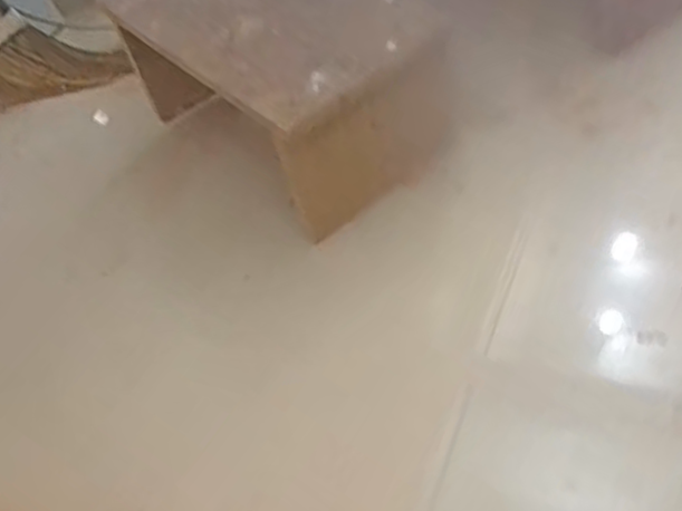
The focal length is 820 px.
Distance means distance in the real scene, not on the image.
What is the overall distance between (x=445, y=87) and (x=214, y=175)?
0.356 m

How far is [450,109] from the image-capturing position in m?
0.956

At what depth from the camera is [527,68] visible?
3.254ft

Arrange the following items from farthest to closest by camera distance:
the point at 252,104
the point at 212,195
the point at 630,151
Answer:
the point at 212,195 → the point at 630,151 → the point at 252,104

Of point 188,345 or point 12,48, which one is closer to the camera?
point 188,345

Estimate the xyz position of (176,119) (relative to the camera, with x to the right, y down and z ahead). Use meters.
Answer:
(-0.213, -0.178, 1.099)

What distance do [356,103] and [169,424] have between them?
39.4 cm

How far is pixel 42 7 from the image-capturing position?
4.581 feet

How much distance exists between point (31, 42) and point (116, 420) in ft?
2.100

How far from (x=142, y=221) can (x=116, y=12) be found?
262mm

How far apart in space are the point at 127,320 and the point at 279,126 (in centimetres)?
32.2

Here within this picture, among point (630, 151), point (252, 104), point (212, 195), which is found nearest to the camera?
point (252, 104)

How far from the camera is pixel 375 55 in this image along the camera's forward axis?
2.789 ft

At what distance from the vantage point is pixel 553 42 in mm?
1002

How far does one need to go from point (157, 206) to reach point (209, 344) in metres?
0.259

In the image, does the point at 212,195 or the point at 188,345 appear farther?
the point at 212,195

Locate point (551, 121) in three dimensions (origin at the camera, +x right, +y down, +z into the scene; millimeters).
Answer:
(248, -158, 946)

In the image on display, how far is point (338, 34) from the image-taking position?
0.858 metres

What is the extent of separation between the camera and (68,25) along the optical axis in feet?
4.667

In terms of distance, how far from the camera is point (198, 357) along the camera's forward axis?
36.17 inches

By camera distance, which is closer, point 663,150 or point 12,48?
point 663,150

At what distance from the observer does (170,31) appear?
3.057ft

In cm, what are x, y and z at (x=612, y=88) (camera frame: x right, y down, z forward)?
(32.6, -20.1, 96.2)
